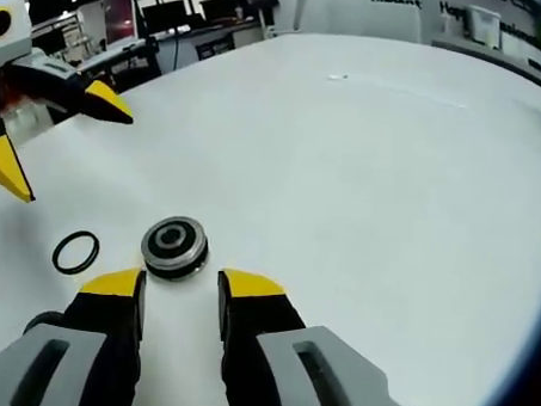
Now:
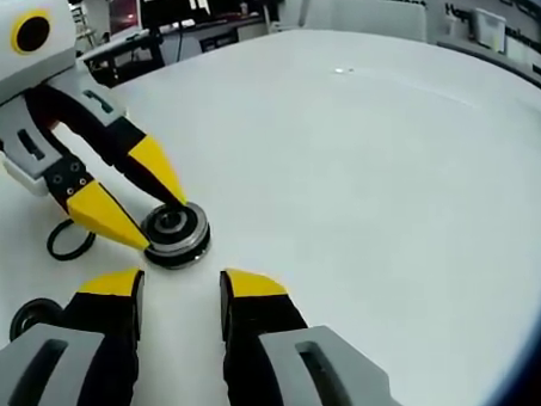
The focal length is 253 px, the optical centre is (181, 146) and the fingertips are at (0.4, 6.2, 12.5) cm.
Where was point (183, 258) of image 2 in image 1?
[182, 271]
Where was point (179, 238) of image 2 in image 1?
[179, 252]
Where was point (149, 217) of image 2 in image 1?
[150, 233]
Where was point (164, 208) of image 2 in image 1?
[164, 223]
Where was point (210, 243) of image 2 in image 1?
[208, 255]
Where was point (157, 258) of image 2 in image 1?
[158, 271]
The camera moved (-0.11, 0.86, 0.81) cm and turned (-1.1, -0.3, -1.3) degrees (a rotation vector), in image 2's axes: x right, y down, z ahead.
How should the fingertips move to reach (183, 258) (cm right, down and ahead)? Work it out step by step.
Match in image 1: (182, 271)
Lens distortion: too large to triangulate
Depth ≈ 13.1 cm
Right of the camera ≈ 0.1 cm
Down from the camera ≈ 6.2 cm
Offset = (right, down, depth) - fingertips = (0.1, 6.2, 13.1) - (0.4, 6.2, 12.5) = (-0.3, 0.0, 0.6) cm
Between the fingers? maybe
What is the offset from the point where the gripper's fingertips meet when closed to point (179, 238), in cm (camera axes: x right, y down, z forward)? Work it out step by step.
Match in image 1: (179, 252)
Lens distortion: small
Without the rotation = (179, 252) rotated by (1.1, 0.3, 1.3) degrees = (178, 246)
Parallax in y = 246 - 238 = 8 px, too small to triangulate
Depth ≈ 13.4 cm
Right of the camera ≈ -0.1 cm
Down from the camera ≈ 5.1 cm
Offset = (right, down, depth) - fingertips = (-0.1, 5.1, 13.4) - (0.4, 6.2, 12.5) = (-0.5, -1.1, 0.9) cm
Between the fingers? maybe
